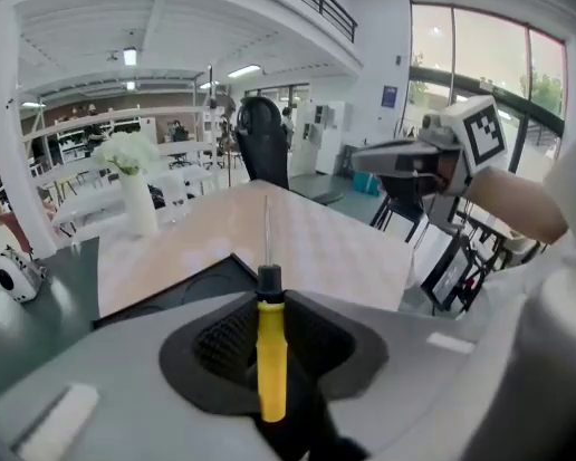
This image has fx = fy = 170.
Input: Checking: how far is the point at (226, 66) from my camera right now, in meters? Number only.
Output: 3.06
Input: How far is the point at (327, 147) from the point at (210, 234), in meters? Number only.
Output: 4.26
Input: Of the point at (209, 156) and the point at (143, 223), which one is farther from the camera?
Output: point at (209, 156)
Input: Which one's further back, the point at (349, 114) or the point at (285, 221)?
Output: point at (349, 114)
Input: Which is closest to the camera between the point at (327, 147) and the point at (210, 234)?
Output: point at (210, 234)
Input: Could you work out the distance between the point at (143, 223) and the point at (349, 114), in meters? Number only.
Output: 4.53
